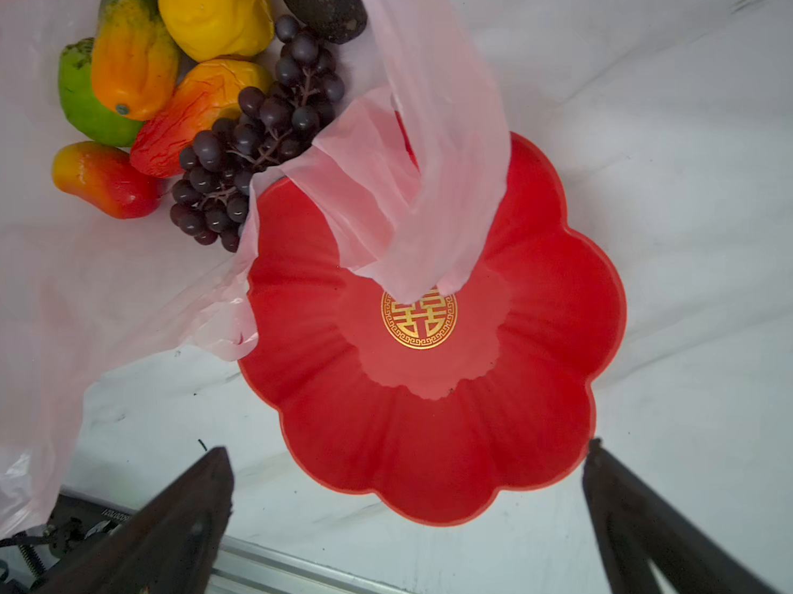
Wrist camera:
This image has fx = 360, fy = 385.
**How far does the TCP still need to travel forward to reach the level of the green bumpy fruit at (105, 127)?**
21.8 centimeters

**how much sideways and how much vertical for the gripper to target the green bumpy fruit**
21.6 centimeters to the left / 5.2 centimeters up

